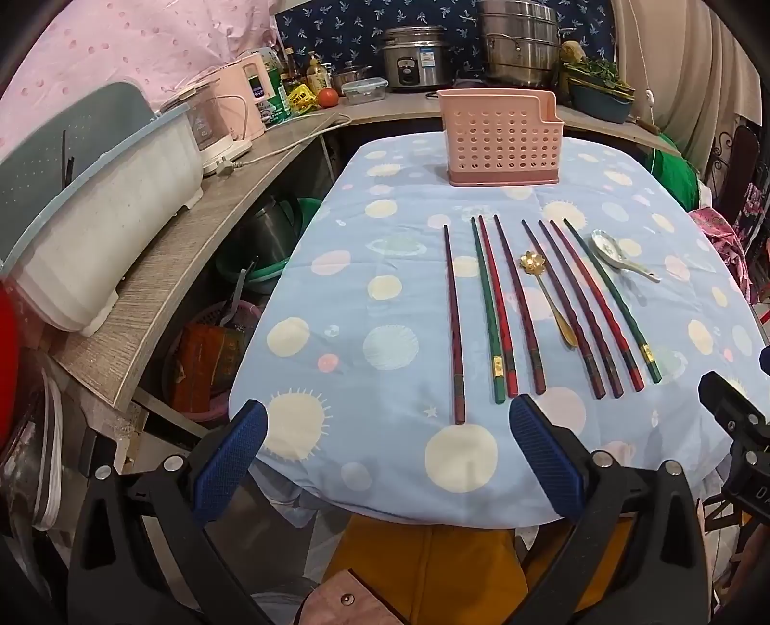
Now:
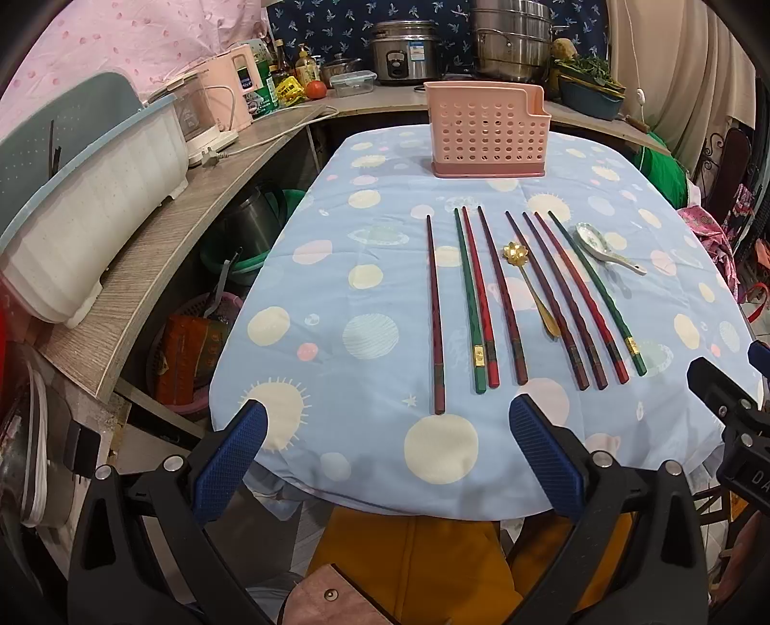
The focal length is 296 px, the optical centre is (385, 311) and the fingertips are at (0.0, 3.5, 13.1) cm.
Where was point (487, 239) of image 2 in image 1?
[504, 248]
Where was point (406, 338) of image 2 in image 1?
[426, 349]
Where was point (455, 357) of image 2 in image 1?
[474, 368]
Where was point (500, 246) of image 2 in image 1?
[517, 256]
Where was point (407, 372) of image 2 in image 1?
[427, 383]
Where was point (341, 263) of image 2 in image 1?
[360, 273]
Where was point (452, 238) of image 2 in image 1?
[469, 247]
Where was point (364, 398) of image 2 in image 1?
[384, 409]
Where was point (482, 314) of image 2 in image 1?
[501, 324]
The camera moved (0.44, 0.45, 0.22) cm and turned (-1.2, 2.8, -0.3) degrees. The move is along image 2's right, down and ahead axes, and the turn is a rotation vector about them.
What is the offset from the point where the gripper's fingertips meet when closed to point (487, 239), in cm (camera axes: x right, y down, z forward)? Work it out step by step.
Same point in image 1: (504, 248)
Lens distortion: small
With the camera's turn undone = (504, 248) rotated by (1.2, -2.8, 0.3) degrees = (488, 243)
Shift in y = 243 - 239 = 4 px, too small to triangulate
Depth ≈ 31.2 cm
Right of the camera ≈ 11.4 cm
Down from the camera ≈ -8.1 cm
Offset = (right, down, depth) - fingertips = (11.4, -8.1, 31.2) - (0.0, 3.5, 13.1) = (11.4, -11.6, 18.1) cm
Between the fingers? no
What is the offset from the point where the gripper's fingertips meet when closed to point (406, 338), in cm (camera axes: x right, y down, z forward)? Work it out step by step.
Same point in image 1: (426, 349)
Lens distortion: small
With the camera's turn undone = (426, 349) rotated by (1.2, -2.8, 0.3) degrees = (411, 343)
Shift in x = 411 - 406 = 5 px, too small to triangulate
Depth ≈ 25.0 cm
Right of the camera = (x - centre x) · depth / focal length = (406 - 385) · 25.0 / 296 = 1.8 cm
Down from the camera = (y - centre y) · depth / focal length = (338 - 311) · 25.0 / 296 = 2.3 cm
Offset = (right, down, depth) - fingertips = (1.8, 2.3, 25.0) - (0.0, 3.5, 13.1) = (1.8, -1.2, 11.9) cm
Between the fingers? no
